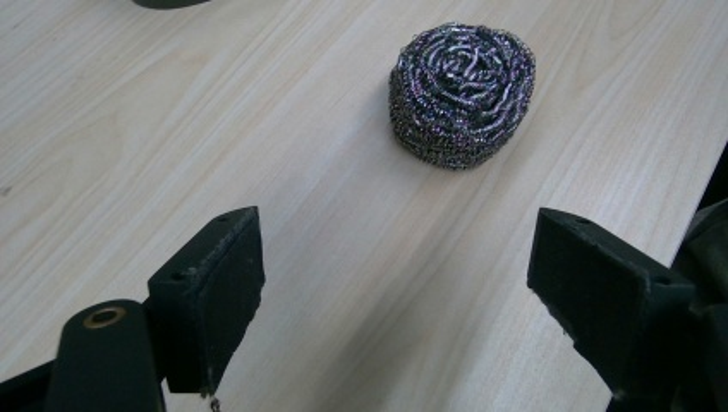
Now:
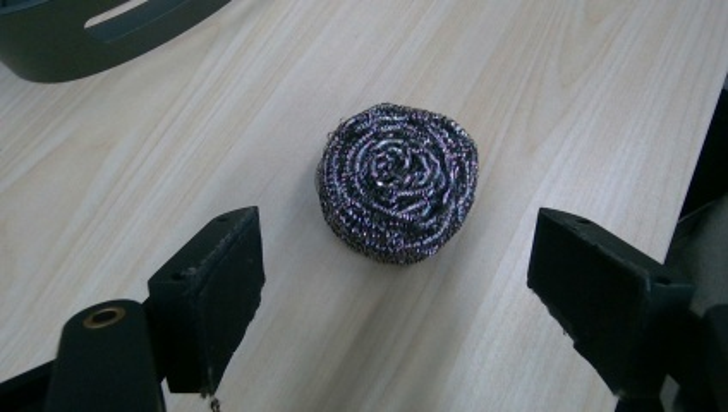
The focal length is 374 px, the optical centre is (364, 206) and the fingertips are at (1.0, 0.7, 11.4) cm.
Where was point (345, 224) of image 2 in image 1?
[416, 111]
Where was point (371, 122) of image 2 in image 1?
[444, 32]
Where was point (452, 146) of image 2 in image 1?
[514, 54]
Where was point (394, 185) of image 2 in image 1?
[462, 78]
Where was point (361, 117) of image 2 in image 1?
[434, 31]
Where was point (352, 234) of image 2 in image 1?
[422, 120]
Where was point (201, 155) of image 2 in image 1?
[283, 72]
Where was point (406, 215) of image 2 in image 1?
[471, 102]
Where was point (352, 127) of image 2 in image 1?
[426, 37]
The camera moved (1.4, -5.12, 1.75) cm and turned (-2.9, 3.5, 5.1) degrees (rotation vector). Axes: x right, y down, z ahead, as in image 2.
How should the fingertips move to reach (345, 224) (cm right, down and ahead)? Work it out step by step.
Same point in image 1: (416, 111)
Lens distortion: small
Corrected for the turn = (416, 111) rotated by (2.9, -3.5, -5.1) degrees = (384, 88)
Disparity in y = 88 − 224 = -136 px
Pixels from centre = 88 − 206 = -118 px
Depth = (focal length × move down − pixels from centre × move ahead) / disparity = (374 × (-5.12) − (-118) × 1.75) / (-136) = (-1914.88 − (-206.5)) / (-136) = -1708.38 / (-136) = 12.6 cm
Right of the camera = (x − centre x) × depth / focal length = (345 − 364) × 12.6 / 374 = -0.6 cm
Down from the camera = (y − centre y) × depth / focal length = (224 − 206) × 12.6 / 374 = 0.6 cm
Offset = (right, down, depth) − fingertips = (-0.6, 0.6, 12.6) − (1.0, 0.7, 11.4) = (-1.6, -0.1, 1.2) cm
Between the fingers? maybe
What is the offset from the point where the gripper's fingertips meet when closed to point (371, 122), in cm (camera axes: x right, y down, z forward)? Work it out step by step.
Same point in image 1: (444, 32)
Lens distortion: small
Corrected for the turn = (444, 32) rotated by (2.9, -3.5, -5.1) degrees = (405, 5)
Disparity in y = 5 − 122 = -117 px
Pixels from centre = 5 − 206 = -201 px
Depth = (focal length × move down − pixels from centre × move ahead) / disparity = (374 × (-5.12) − (-201) × 1.75) / (-117) = (-1914.88 − (-351.75)) / (-117) = -1563.13 / (-117) = 13.4 cm
Right of the camera = (x − centre x) × depth / focal length = (371 − 364) × 13.4 / 374 = 0.3 cm
Down from the camera = (y − centre y) × depth / focal length = (122 − 206) × 13.4 / 374 = -3.0 cm
Offset = (right, down, depth) − fingertips = (0.3, -3.0, 13.4) − (1.0, 0.7, 11.4) = (-0.7, -3.7, 2.0) cm
Between the fingers? no
